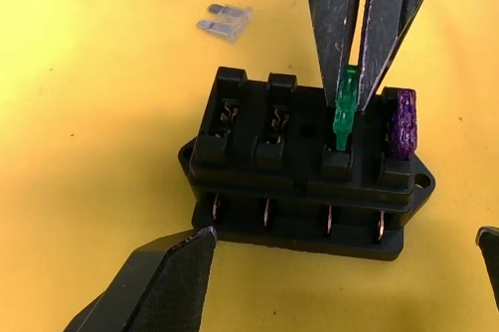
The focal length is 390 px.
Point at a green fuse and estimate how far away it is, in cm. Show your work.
Position in the image: (343, 108)
Endpoints: (341, 150), (350, 64)
Size in the image = sqrt((350 - 341)^2 + (150 - 64)^2) = 86 px
Real size ≈ 2.2 cm
Depth = focal length * real size / size in the image = 390 * 2.2 / 86 = 10.0 cm
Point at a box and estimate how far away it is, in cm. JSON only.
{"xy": [308, 167], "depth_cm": 10.6}
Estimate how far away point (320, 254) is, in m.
0.12
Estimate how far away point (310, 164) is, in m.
0.11
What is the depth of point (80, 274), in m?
0.12
